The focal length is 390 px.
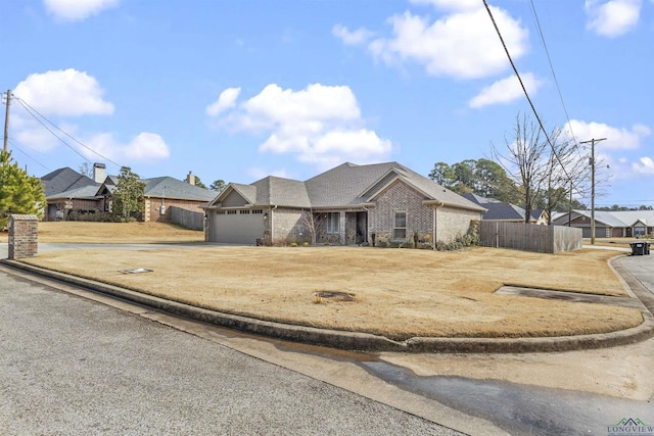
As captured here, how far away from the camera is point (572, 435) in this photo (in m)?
2.99

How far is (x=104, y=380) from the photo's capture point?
3.86m

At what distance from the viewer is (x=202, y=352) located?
15.5 feet

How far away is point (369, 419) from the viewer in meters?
3.16

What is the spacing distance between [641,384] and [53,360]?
6398 millimetres

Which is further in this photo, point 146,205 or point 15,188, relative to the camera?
point 146,205

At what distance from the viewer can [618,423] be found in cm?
320

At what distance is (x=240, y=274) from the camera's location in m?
11.0

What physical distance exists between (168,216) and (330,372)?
44220 mm

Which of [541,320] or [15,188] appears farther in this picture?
[15,188]

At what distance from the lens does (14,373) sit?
4.03 m

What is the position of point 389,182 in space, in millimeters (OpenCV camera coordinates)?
(3877, -2206, 23781)

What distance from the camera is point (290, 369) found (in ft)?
14.0

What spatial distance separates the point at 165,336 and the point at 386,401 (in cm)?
339

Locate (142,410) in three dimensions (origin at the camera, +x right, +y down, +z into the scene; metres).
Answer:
(-1.55, 1.62, 3.24)

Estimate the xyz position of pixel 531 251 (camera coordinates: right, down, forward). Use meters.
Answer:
(12.80, 2.11, 24.08)

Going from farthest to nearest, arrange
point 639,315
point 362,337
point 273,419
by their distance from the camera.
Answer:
point 639,315 > point 362,337 > point 273,419

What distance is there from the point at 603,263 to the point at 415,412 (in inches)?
734

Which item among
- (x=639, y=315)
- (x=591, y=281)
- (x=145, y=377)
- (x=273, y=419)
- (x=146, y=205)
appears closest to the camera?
(x=273, y=419)

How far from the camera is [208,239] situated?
98.0 ft

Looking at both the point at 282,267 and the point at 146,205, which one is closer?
the point at 282,267

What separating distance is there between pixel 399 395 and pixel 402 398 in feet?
0.23

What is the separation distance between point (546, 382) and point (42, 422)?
4.61 m
